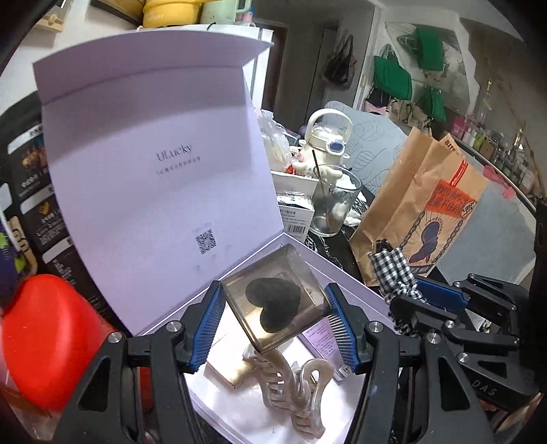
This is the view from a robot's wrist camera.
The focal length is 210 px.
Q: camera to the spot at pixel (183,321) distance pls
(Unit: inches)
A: roughly 3.1 inches
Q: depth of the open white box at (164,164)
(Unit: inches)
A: roughly 6.1 inches
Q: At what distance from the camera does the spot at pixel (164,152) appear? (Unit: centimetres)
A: roughly 15.2 centimetres
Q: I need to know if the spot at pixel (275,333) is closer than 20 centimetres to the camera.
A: yep
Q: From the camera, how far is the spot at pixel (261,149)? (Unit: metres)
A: roughly 0.233 metres
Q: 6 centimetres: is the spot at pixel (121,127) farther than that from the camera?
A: yep
